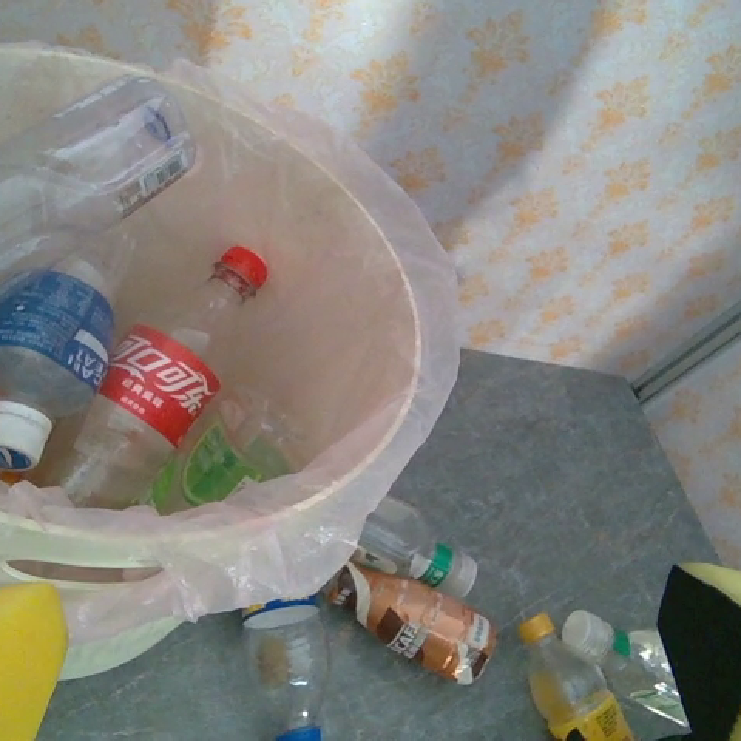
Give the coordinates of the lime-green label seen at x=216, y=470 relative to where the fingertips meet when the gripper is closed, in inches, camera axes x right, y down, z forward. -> -2.8, 0.6, 8.6
